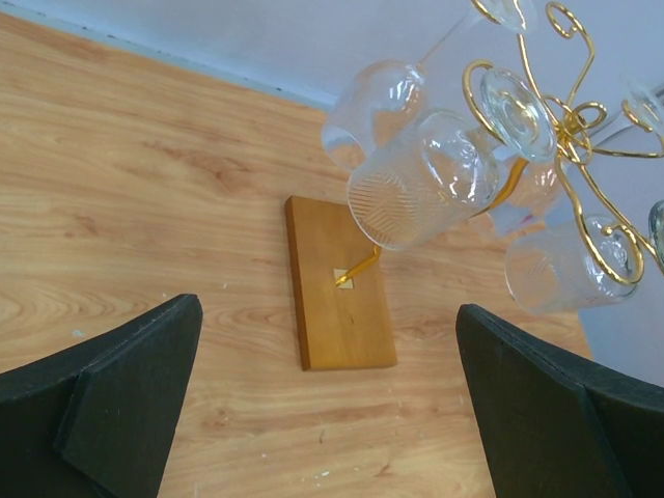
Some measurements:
**Question:** Depth of the spot at <109, 439> from the viewer? No need to be exact.
**Answer:** About 9 cm.

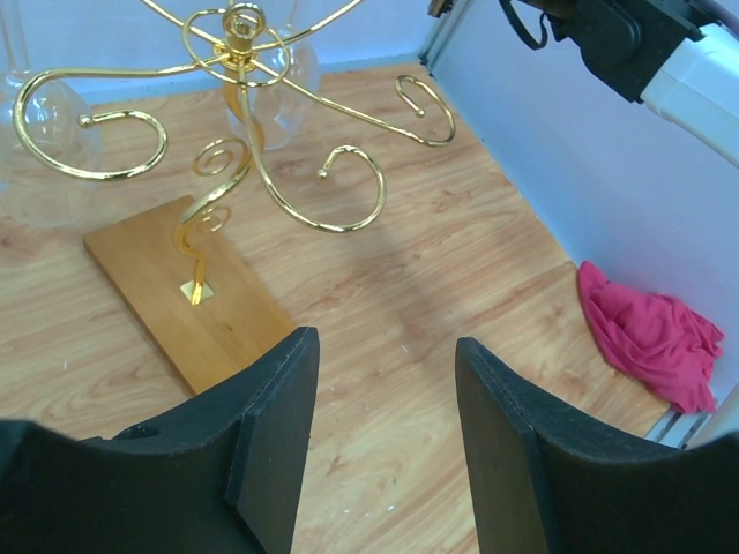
**Question:** Depth of the spot at <327, 236> from the viewer? No need to be exact.
**Answer:** About 63 cm.

